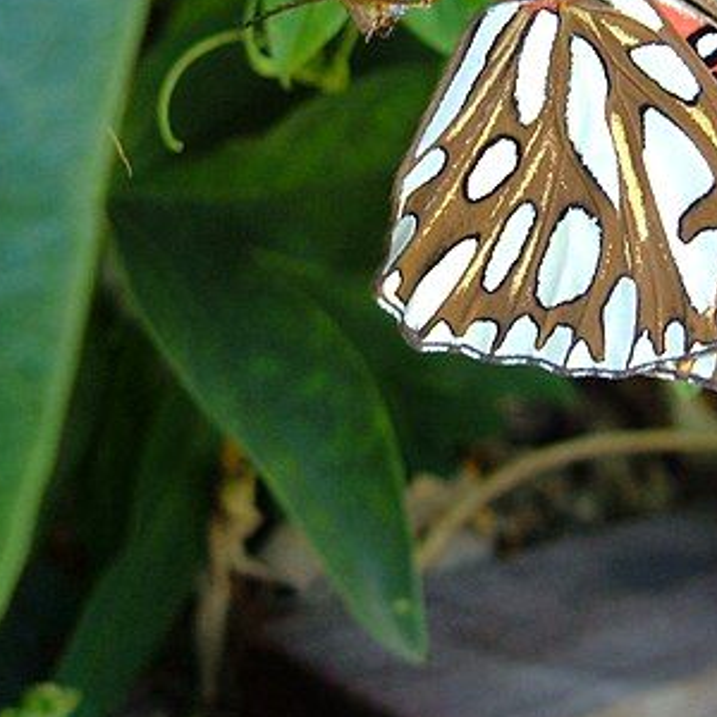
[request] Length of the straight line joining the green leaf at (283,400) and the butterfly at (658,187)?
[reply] roughly 36 mm
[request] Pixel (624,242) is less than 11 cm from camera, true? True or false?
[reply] false
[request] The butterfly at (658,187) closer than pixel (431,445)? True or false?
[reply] true
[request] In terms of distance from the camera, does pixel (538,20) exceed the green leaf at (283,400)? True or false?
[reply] false
